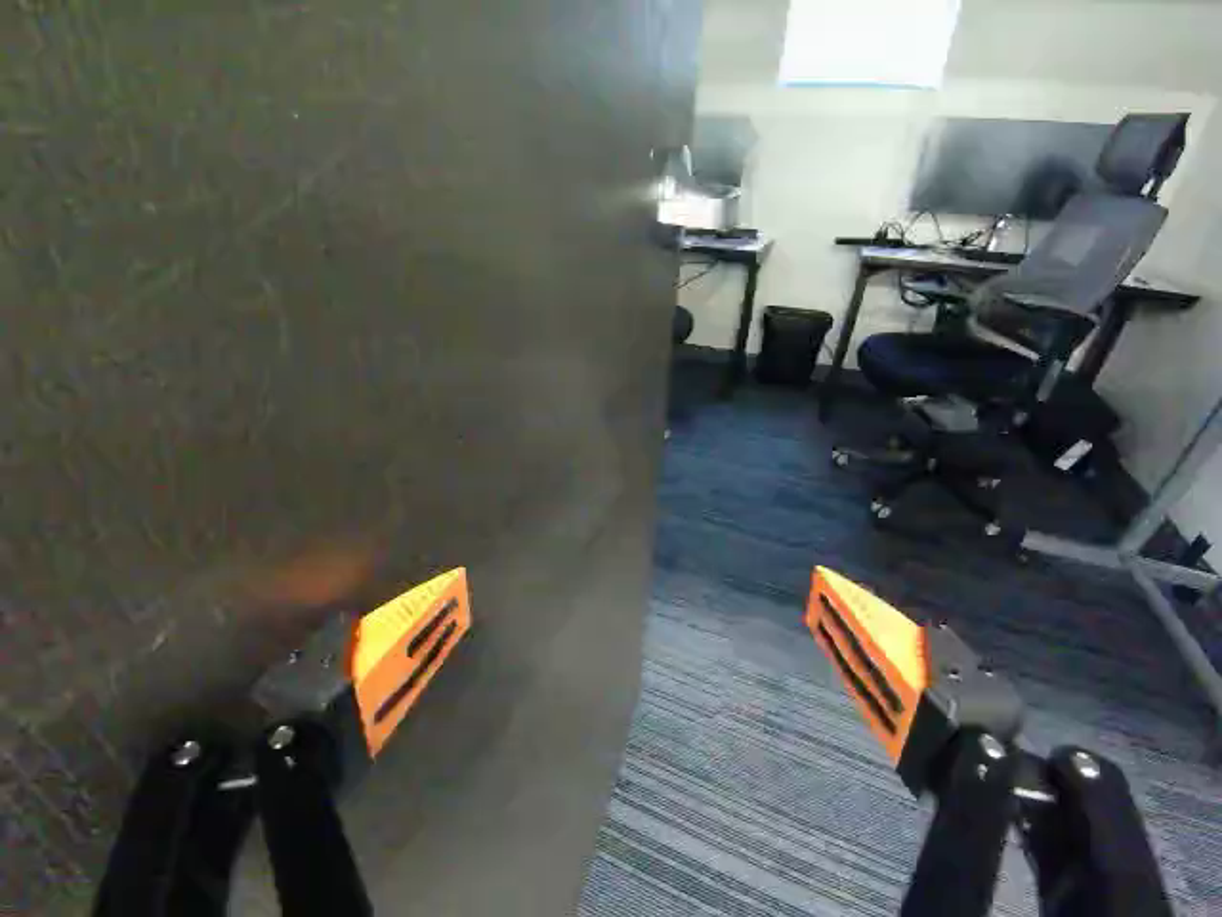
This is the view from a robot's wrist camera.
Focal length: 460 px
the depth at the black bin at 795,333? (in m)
2.491 metres
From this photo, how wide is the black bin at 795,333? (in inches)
12.5 inches
